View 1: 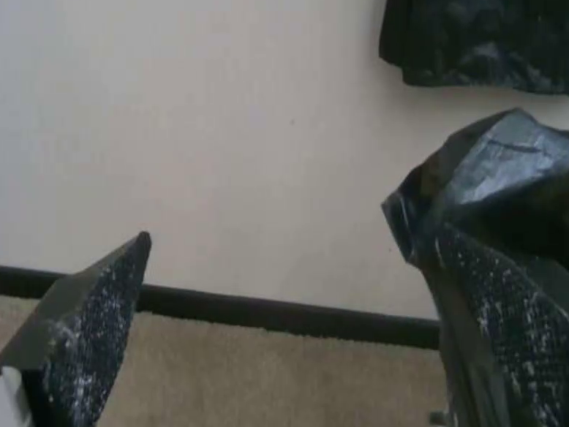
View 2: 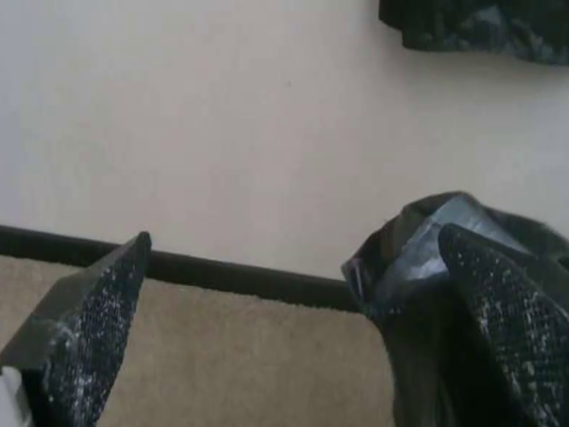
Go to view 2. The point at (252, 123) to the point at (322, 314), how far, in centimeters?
31.8 cm
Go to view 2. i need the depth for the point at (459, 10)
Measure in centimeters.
44.0 cm
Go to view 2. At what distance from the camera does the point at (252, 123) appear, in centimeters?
55.6 cm
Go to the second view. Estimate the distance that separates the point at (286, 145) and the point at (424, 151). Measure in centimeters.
22.0 cm
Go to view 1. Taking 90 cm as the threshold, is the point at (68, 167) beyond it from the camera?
no
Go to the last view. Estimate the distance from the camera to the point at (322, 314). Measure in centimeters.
70.2 cm
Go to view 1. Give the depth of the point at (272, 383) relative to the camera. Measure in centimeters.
63.4 cm
